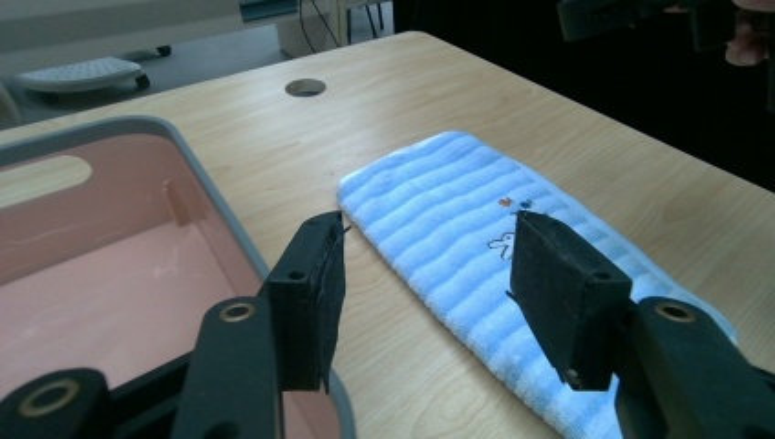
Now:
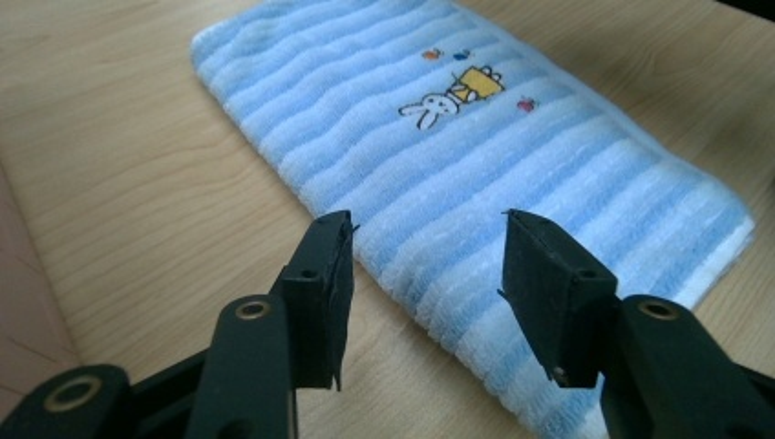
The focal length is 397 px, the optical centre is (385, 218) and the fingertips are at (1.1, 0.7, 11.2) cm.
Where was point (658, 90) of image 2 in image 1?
[667, 234]
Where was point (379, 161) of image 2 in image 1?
[480, 281]
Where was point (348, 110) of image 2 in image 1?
[453, 242]
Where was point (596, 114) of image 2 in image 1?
[624, 253]
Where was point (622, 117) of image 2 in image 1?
[641, 255]
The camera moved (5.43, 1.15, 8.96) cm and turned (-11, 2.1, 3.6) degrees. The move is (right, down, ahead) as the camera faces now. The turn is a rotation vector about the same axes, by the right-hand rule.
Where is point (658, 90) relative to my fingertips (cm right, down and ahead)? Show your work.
Match in image 1: (667, 234)
Lens distortion: small
With the camera's turn undone = (667, 234) rotated by (11, -2.1, -3.6) degrees = (648, 141)
Disparity in y = 141 - 90 = 51 px
Pixels from centre = 141 - 218 = -77 px
Depth = (focal length * move down - pixels from centre * move ahead) / disparity = (397 * 1.15 - (-77) * 8.96) / 51 = (456.55 - (-689.92)) / 51 = 1146.47 / 51 = 22.5 cm
Right of the camera ≈ 15.7 cm
Down from the camera ≈ -7.3 cm
Offset = (right, down, depth) - fingertips = (15.7, -7.3, 22.5) - (1.1, 0.7, 11.2) = (14.6, -8.0, 11.3) cm
Between the fingers? no
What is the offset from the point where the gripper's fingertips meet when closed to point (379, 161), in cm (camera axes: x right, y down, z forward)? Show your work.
Match in image 1: (480, 281)
Lens distortion: small
With the camera's turn undone = (480, 281) rotated by (11, -2.1, -3.6) degrees = (465, 199)
Disparity in x = 465 - 379 = 86 px
Pixels from centre = 465 - 385 = 80 px
Depth = (focal length * move right - pixels from centre * move ahead) / disparity = (397 * 5.43 - 80 * 8.96) / 86 = (2155.71 - 716.8) / 86 = 1438.91 / 86 = 16.7 cm
Right of the camera = (x - centre x) * depth / focal length = (379 - 385) * 16.7 / 397 = -0.3 cm
Down from the camera = (y - centre y) * depth / focal length = (161 - 218) * 16.7 / 397 = -2.4 cm
Offset = (right, down, depth) - fingertips = (-0.3, -2.4, 16.7) - (1.1, 0.7, 11.2) = (-1.4, -3.1, 5.5) cm
Between the fingers? no
